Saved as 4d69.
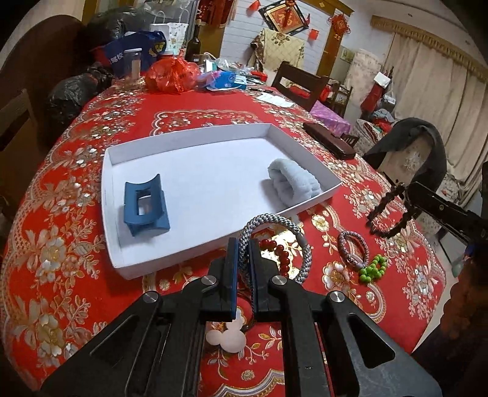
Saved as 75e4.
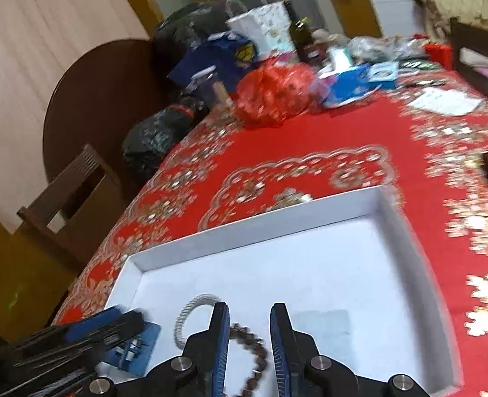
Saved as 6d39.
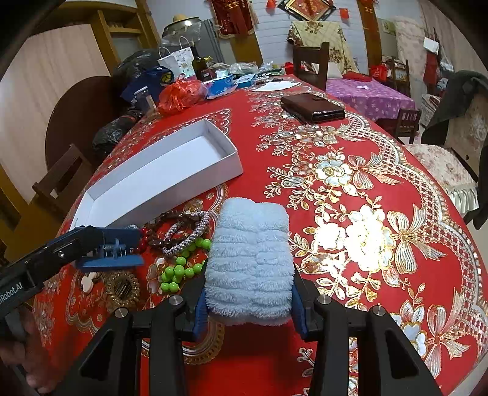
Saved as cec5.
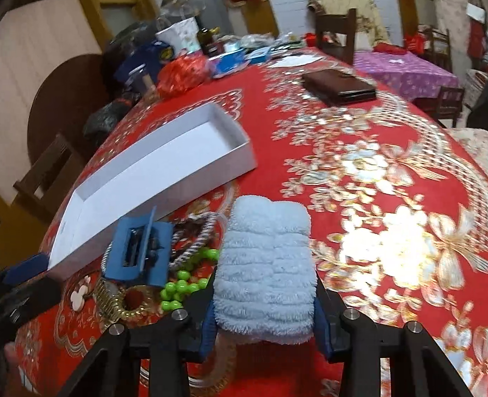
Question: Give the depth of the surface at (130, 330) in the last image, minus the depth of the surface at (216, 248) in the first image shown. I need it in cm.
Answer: -12.6 centimeters.

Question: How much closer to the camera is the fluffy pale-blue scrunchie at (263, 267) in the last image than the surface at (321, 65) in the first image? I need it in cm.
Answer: 244.7 centimeters.

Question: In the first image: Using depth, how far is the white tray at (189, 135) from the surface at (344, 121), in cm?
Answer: 238.5 centimeters.

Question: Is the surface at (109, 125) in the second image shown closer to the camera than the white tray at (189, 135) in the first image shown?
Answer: No.

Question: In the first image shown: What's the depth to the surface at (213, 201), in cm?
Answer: 24.4 centimeters.

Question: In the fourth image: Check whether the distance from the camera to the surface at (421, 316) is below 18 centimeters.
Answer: Yes.

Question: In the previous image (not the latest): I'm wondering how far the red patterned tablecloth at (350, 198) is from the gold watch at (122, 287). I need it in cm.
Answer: 25.8 centimeters.

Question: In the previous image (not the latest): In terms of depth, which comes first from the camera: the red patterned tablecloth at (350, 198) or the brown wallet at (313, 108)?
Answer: The red patterned tablecloth.

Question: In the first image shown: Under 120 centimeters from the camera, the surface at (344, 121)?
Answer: No.

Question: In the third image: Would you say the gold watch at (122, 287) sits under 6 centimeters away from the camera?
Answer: No.

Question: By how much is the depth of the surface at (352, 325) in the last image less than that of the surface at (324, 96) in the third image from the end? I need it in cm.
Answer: 50.0 centimeters.

